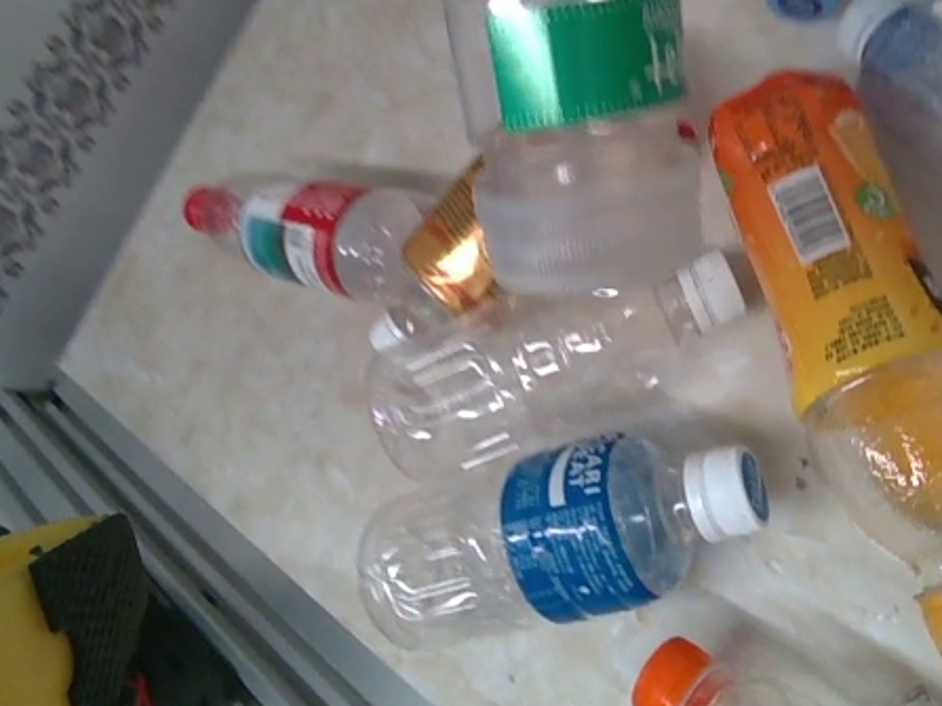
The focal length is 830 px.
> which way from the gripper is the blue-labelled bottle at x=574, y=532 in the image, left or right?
right
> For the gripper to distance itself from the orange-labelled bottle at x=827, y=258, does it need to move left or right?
left
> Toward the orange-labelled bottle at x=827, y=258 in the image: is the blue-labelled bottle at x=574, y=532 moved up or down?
up
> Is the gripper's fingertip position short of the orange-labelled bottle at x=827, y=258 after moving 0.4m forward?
no
